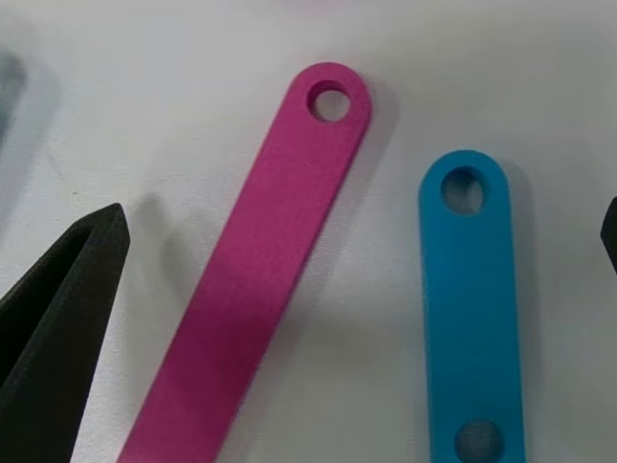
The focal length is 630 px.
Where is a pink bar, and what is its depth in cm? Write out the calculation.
Pixel: (221, 340)
Opposite edges: (185, 311), (266, 349)
Apparent size = sqrt((266 - 185)^2 + (349 - 311)^2) = 89 px
Real size ≈ 1.9 cm
Depth = focal length * real size / apparent size = 630 * 1.9 / 89 = 13.4 cm
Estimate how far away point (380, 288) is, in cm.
13.3
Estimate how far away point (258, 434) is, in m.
0.132
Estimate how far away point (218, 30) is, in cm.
13.9
